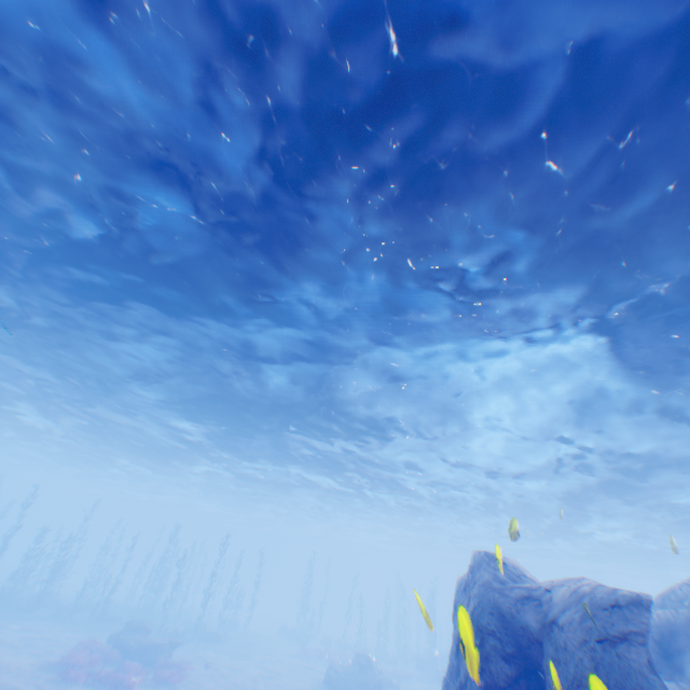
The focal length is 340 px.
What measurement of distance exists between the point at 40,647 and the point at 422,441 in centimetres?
2475

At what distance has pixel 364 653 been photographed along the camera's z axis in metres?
23.8

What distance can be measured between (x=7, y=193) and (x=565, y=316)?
15536 mm

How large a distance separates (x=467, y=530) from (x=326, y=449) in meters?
25.4

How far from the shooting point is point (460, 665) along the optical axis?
7.16 m

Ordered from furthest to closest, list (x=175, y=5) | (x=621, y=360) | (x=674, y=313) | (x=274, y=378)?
(x=274, y=378) > (x=621, y=360) > (x=674, y=313) > (x=175, y=5)

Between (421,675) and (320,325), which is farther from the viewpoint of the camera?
(421,675)

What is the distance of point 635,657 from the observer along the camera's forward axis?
15.7 feet

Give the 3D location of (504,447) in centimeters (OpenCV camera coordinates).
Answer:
(818, 530, 1775)

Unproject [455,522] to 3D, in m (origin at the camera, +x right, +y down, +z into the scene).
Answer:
(11.29, 18.12, 35.25)

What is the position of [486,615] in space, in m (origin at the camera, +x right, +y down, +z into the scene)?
(2.78, 5.30, 6.77)

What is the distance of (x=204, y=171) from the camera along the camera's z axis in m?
7.79

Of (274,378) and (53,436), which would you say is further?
(53,436)

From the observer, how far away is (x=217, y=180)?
26.0 feet

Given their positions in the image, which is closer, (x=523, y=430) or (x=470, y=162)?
(x=470, y=162)

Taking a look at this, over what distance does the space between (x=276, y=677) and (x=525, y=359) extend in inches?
1045

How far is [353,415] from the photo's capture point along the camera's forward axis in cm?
1750

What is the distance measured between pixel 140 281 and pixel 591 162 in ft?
40.8

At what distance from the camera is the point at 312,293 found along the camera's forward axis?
10.5 meters

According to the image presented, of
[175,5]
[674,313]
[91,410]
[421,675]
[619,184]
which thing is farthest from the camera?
[421,675]

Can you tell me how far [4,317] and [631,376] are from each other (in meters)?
24.5

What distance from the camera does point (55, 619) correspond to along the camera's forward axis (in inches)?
1041

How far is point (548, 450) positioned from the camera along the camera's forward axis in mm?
17078
